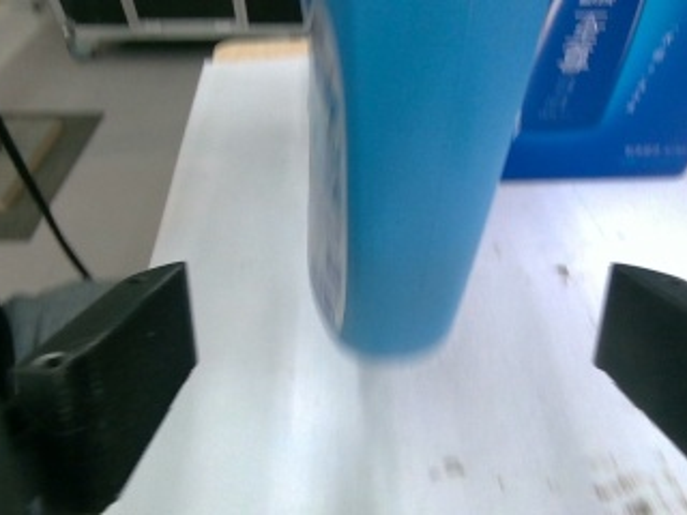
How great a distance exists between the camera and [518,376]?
24.0cm

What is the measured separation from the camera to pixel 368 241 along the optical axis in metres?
0.126

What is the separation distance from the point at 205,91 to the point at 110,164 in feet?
3.714

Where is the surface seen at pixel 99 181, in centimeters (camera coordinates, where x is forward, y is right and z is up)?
(135.0, -70.1, 21.9)

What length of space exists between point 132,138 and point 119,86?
35.4 cm

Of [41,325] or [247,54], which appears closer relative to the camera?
[41,325]

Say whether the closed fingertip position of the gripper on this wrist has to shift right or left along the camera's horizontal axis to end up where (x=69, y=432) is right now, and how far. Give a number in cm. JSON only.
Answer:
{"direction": "left", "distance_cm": 4.8}

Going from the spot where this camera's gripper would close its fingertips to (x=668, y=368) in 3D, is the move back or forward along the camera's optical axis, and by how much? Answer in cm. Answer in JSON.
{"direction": "back", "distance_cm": 3.6}

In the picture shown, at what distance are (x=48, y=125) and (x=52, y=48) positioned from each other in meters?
0.626

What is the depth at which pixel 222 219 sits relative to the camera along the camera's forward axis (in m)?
0.319

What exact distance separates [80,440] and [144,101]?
1.797 meters

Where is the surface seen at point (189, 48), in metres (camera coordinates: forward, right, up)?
(1.911, -0.627, 0.857)

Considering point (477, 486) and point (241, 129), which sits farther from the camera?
point (241, 129)

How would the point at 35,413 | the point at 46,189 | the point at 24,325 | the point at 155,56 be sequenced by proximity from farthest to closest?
the point at 155,56, the point at 46,189, the point at 24,325, the point at 35,413

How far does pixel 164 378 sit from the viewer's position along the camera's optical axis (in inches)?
3.42

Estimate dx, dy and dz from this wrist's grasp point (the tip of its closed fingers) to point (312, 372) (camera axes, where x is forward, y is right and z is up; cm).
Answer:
(13.0, -2.7, -5.3)

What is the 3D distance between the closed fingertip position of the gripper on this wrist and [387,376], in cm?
14.0

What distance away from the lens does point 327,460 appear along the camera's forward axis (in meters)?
0.212

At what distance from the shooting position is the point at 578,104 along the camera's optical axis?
0.967 ft

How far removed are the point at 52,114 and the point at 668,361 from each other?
1.893m

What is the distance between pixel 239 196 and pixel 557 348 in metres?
0.228

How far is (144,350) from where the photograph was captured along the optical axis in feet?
0.264

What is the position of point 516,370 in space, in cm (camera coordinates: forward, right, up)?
(24.2, 9.1, -5.9)

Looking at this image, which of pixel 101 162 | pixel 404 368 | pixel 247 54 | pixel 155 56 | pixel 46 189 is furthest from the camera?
pixel 155 56

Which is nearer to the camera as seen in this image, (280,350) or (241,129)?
(280,350)

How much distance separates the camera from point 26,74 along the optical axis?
5.783 feet

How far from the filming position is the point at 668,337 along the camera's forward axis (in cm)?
7.6
